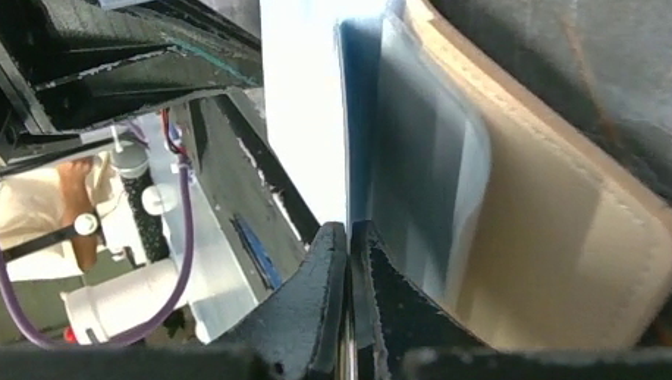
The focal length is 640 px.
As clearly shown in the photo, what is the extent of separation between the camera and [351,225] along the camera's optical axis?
5.95 inches

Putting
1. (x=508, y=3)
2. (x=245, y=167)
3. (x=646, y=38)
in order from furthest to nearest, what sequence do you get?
(x=245, y=167) → (x=508, y=3) → (x=646, y=38)

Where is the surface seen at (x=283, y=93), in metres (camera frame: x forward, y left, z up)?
(0.212, 0.017, 0.033)

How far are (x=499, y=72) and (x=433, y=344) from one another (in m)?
0.054

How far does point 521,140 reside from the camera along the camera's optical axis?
0.354ft

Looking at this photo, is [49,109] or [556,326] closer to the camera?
[556,326]

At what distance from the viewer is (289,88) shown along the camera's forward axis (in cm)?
20.6

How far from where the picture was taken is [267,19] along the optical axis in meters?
0.209

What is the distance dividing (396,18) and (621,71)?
58mm

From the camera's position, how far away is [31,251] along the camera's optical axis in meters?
1.233

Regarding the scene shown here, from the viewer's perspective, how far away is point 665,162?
87 mm

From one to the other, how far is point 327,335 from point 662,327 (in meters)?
0.053

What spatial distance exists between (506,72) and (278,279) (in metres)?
0.238

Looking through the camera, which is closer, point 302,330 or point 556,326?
point 302,330

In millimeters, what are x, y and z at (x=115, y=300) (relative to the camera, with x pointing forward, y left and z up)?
(937, 320, -159)

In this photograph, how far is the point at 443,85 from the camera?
124 mm

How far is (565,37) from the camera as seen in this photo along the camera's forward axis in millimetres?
96

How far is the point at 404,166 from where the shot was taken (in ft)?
0.475

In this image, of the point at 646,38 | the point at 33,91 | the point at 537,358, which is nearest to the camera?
the point at 537,358

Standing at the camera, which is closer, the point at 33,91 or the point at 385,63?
the point at 385,63

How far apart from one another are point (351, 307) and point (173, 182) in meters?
0.601

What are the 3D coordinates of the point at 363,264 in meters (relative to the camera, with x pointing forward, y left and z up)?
(0.114, -0.005, -0.013)
